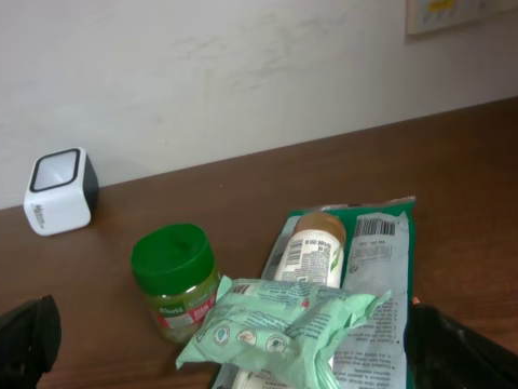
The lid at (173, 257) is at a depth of 11 inches.
